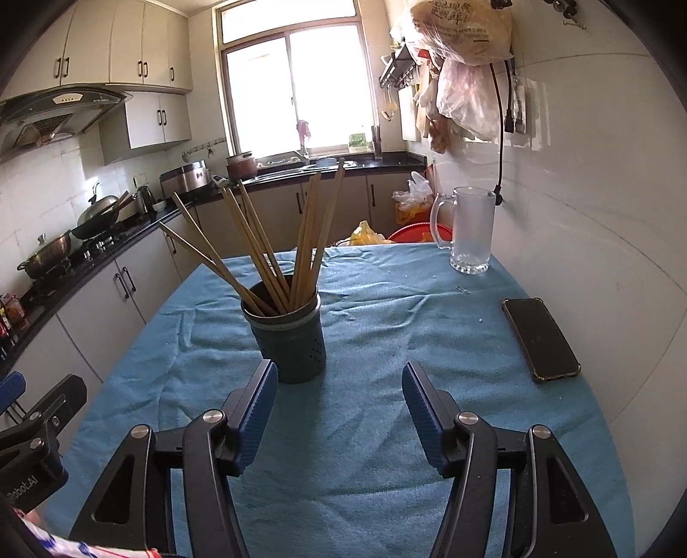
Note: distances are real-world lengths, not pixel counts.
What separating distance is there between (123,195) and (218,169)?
102.5cm

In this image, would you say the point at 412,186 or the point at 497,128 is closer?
the point at 497,128

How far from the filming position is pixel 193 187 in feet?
4.599

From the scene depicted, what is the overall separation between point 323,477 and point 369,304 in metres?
0.266

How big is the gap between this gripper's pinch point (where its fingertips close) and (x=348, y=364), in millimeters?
188

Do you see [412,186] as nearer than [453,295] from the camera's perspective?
No

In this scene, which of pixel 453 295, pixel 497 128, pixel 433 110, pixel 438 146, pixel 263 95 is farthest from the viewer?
pixel 263 95

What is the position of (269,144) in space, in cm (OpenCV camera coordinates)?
(-55.8, -122.5, 181.0)

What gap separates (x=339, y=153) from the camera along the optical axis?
179.6cm

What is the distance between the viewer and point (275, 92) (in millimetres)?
1562

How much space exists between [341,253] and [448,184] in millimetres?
738

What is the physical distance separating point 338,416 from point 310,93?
2.133 m

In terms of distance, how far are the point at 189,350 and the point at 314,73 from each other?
2.098 m

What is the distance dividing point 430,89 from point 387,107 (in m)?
0.929

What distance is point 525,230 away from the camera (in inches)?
19.80

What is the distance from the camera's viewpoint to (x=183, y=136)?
60.41 inches

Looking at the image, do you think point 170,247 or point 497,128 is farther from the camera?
point 170,247

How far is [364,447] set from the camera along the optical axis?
218 millimetres

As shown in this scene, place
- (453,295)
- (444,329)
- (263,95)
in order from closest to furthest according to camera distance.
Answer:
(444,329)
(453,295)
(263,95)

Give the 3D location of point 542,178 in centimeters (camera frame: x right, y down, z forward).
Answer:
(42.9, -24.9, 39.2)

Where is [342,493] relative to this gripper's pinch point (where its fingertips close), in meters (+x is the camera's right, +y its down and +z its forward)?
(0.002, 0.133, 0.051)

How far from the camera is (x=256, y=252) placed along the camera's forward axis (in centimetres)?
28.4

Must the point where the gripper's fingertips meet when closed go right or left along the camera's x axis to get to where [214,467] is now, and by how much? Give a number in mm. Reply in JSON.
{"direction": "left", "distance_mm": 34}

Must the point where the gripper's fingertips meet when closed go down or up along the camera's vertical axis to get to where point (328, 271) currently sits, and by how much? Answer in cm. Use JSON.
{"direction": "up", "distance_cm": 8.6}

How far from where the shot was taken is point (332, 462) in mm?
208

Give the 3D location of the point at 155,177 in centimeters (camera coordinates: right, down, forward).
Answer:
(-148.4, -96.9, 159.2)

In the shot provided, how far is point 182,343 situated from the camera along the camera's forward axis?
1.204 ft
